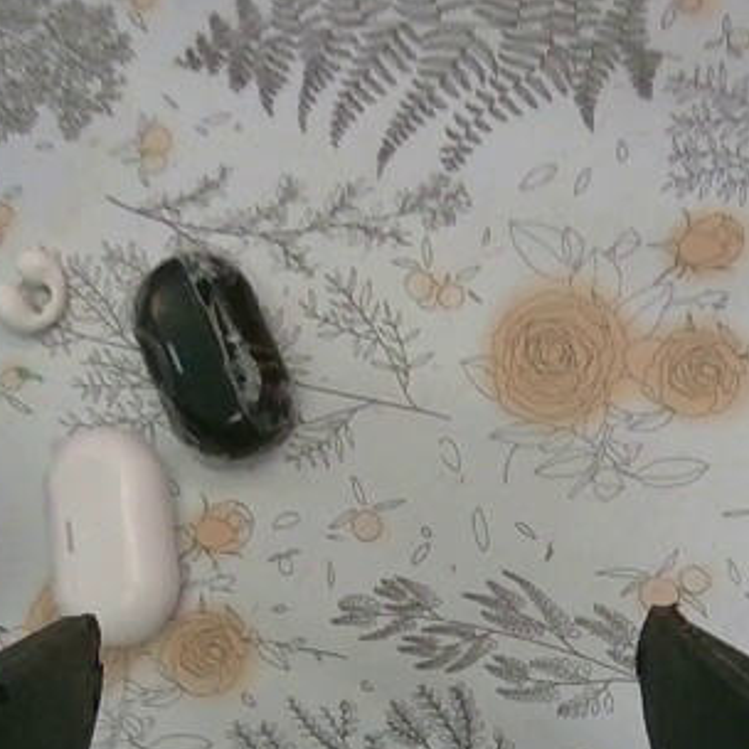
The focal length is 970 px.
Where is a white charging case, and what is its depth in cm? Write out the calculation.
Location: (112, 508)
Endpoints: (107, 428), (120, 645)
Size in pixels = √((120 − 107)² + (645 − 428)²) = 217 px
Actual size ≈ 6.7 cm
Depth = focal length × actual size ÷ size in pixels = 970 × 6.7 ÷ 217 = 29.9 cm
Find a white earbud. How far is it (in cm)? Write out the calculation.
Location: (40, 269)
Endpoints: (8, 328), (58, 261)
Size in pixels = √((58 − 8)² + (328 − 261)²) = 84 px
Actual size ≈ 2.8 cm
Depth = focal length × actual size ÷ size in pixels = 970 × 2.8 ÷ 84 = 32.3 cm
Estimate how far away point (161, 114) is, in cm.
32.5
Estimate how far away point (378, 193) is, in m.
0.31
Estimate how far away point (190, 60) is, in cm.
32.5
